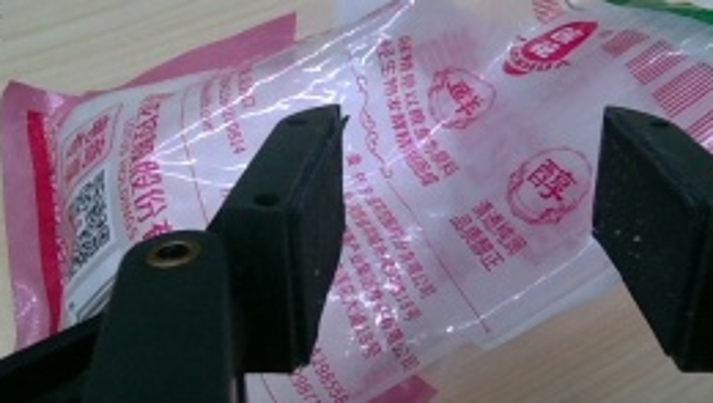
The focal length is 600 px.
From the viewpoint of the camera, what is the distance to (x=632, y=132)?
0.09 metres

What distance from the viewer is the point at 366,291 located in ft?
0.42

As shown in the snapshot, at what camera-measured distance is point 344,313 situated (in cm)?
12.6

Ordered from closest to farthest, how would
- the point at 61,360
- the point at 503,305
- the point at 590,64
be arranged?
1. the point at 61,360
2. the point at 503,305
3. the point at 590,64

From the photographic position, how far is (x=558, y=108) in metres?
0.14

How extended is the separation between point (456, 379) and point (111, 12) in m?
0.20

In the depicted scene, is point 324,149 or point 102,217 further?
point 102,217

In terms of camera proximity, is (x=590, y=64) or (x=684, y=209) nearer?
(x=684, y=209)

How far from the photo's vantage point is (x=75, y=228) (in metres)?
0.16

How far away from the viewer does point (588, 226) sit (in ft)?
0.39

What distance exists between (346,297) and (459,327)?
24mm

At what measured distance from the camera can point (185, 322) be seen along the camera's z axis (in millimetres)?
63

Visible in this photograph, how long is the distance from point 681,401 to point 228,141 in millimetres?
131

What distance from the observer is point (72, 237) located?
161mm

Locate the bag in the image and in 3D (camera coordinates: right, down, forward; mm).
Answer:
[470,113], at (31, -24, 159)

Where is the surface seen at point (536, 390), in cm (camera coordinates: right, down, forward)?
(4.7, 4.9, 15.4)

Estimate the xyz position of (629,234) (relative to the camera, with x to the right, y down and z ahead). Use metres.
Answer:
(0.043, 0.005, 0.089)

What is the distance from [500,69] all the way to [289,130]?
9.3 cm
